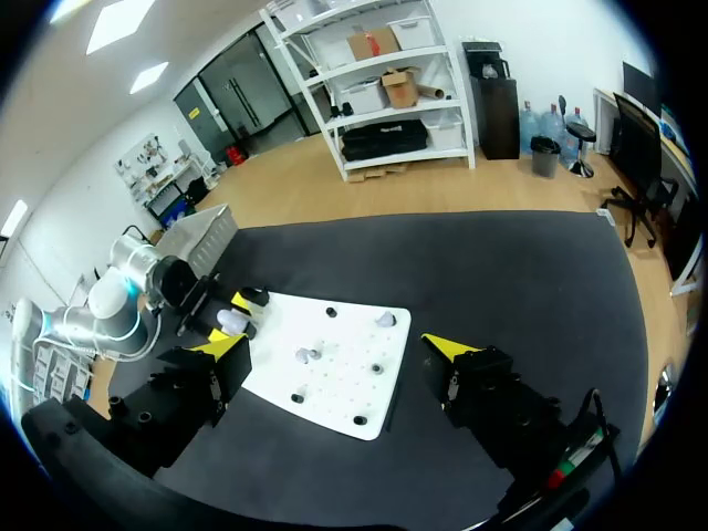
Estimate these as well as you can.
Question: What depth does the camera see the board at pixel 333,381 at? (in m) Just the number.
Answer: 0.243

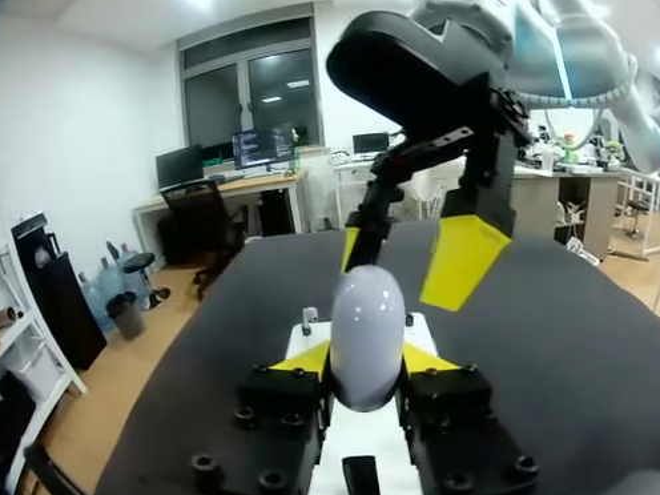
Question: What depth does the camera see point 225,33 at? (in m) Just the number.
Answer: 2.222

